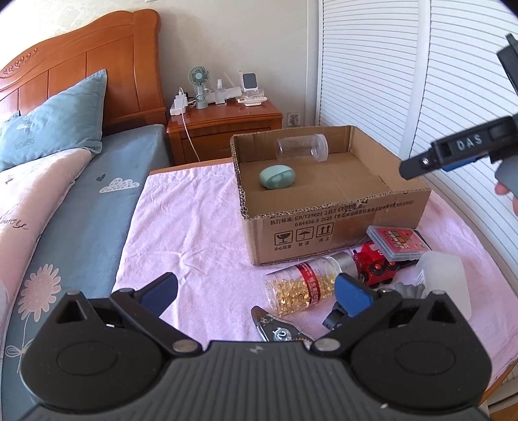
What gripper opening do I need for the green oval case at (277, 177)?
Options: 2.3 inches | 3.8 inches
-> 2.3 inches
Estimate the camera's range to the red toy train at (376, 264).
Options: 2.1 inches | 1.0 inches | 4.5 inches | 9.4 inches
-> 9.4 inches
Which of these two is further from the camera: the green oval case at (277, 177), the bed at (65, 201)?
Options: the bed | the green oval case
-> the bed
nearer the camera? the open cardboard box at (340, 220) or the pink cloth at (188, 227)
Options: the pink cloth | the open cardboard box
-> the open cardboard box
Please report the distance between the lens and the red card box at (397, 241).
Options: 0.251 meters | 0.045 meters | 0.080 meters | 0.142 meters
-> 0.251 meters
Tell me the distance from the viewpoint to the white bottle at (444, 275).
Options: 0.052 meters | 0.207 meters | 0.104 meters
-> 0.207 meters
